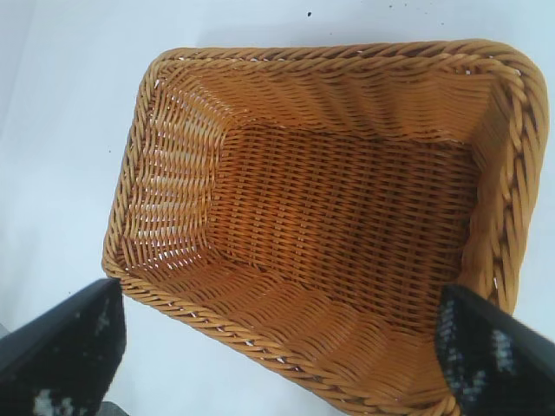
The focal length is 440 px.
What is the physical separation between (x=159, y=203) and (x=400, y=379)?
23.0 cm

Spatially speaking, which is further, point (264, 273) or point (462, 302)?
point (264, 273)

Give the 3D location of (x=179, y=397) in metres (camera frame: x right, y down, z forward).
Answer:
(-0.091, 0.187, 0.416)

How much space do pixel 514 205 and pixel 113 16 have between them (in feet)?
1.61

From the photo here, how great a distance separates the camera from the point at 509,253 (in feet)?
0.65

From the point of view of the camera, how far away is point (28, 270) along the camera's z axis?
1.844ft

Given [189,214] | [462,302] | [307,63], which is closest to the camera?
[462,302]

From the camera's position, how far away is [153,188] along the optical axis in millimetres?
369

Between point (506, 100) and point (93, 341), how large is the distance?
199mm

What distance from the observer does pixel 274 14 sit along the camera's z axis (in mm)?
404

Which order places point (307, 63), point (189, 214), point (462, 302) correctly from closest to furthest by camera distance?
point (462, 302) → point (307, 63) → point (189, 214)

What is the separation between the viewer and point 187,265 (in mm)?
375

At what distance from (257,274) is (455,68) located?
0.703ft

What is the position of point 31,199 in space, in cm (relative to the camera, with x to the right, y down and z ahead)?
(-31.2, 0.9, 57.7)

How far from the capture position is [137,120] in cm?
35.5

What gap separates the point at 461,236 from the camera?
0.30 meters

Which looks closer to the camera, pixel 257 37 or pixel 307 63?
pixel 307 63

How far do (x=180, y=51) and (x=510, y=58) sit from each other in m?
0.23

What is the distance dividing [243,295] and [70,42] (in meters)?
0.43

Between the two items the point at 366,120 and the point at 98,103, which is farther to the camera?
the point at 98,103

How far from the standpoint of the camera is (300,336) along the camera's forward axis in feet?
0.91

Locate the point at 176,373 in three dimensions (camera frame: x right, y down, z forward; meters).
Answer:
(-0.095, 0.167, 0.421)

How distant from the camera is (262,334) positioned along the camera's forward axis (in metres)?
0.27
